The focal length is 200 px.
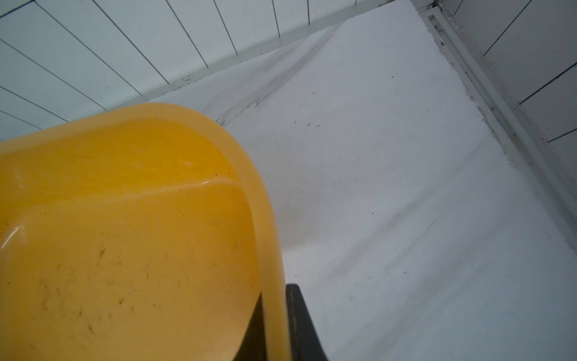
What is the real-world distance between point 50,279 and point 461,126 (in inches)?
15.23

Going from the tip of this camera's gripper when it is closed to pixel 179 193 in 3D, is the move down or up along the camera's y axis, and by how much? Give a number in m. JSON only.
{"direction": "up", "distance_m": 0.043}

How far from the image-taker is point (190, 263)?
121 millimetres

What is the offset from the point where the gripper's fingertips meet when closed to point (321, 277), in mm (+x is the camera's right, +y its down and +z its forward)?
(42, 44, 118)

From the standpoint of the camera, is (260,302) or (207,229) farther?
(207,229)

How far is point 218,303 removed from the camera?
116 millimetres

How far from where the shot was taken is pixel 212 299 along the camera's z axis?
0.116 metres

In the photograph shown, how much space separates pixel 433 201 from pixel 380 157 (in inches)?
2.67

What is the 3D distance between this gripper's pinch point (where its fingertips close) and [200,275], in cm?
5.4

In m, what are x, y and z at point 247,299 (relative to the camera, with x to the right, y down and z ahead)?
(-0.019, 0.063, 0.115)

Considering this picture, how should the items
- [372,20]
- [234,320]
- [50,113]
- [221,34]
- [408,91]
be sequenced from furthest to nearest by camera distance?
[50,113] > [221,34] > [372,20] > [408,91] > [234,320]

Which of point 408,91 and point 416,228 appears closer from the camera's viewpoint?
point 416,228

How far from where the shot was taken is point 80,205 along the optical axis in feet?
0.458

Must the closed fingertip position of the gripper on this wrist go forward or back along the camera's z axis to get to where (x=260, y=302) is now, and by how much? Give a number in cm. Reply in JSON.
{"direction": "back", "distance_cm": 1.7}

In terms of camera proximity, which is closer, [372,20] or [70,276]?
[70,276]

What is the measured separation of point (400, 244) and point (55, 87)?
54.6cm

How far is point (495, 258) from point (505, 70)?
24.0 centimetres

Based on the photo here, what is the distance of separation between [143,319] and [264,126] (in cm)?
22.3

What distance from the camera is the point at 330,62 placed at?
11.14 inches

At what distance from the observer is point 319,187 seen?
239 millimetres

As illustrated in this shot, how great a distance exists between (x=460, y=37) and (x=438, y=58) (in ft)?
0.251

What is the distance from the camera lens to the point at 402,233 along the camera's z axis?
0.208 m

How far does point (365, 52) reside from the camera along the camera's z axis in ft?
0.905

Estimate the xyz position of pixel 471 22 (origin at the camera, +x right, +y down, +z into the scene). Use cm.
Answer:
(27.4, -21.2, 28.9)

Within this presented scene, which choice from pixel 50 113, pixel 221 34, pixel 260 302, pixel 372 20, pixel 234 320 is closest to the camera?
pixel 260 302

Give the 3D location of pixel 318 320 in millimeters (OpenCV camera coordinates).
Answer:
(37, 131, 203)

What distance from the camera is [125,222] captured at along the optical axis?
13.2cm
